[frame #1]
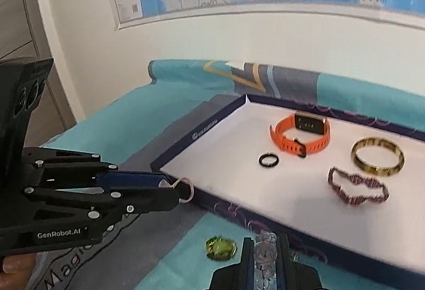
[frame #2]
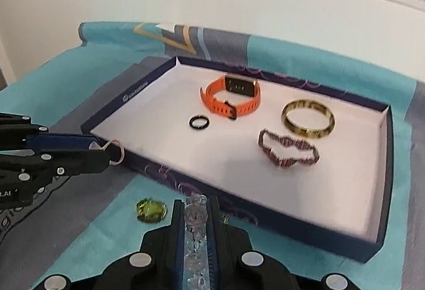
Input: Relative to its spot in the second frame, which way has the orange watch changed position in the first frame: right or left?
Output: right
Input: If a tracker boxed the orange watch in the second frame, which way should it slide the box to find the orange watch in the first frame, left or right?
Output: right
